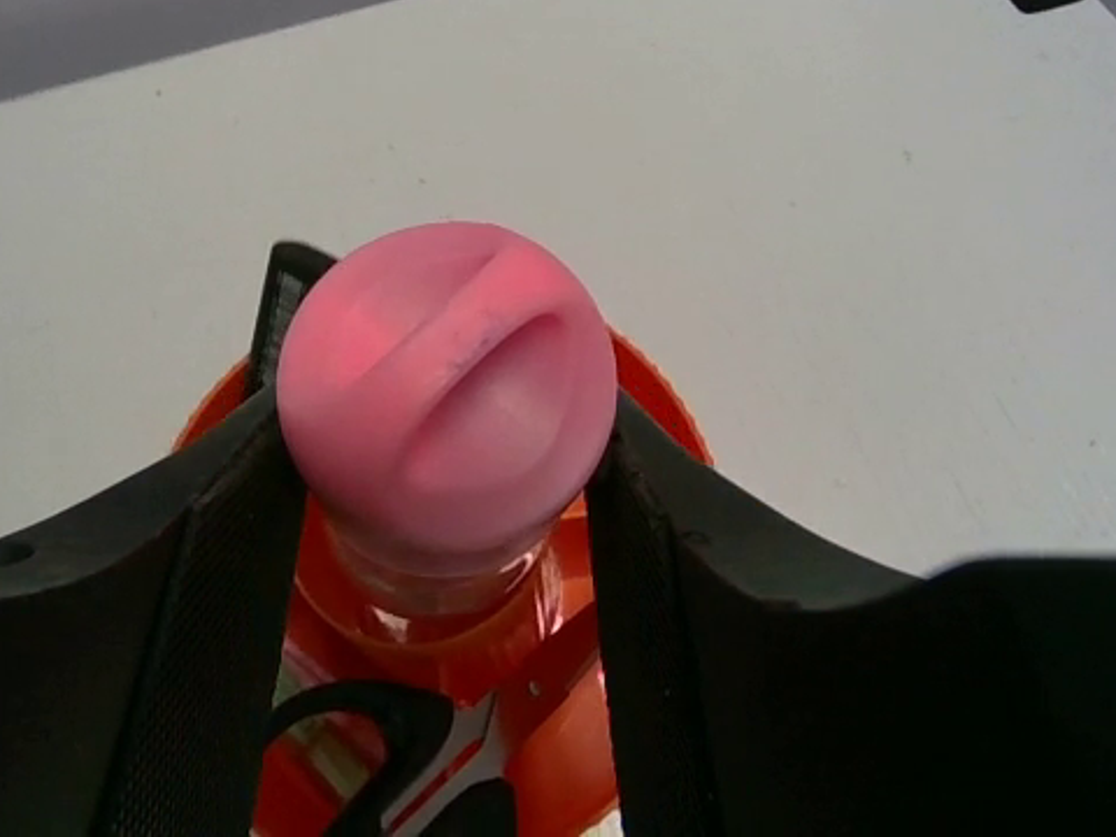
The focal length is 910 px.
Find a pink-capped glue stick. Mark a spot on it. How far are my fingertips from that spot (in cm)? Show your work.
Where the fingertips would meet: pixel (447, 394), depth ≈ 14.9 cm
Pink-capped glue stick: pixel (449, 384), depth ≈ 10.6 cm
Forward = object depth - fingertip depth = 10.6 - 14.9 = -4.3 cm
Right of the fingertips ≈ 0.2 cm
Down from the fingertips ≈ -0.6 cm
Distance = √(forward² + right² + down²) = √((-4.3)² + 0.2² + (-0.6)²) = 4.3 cm
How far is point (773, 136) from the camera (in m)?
0.402
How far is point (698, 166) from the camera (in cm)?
39.6
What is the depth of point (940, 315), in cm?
35.2
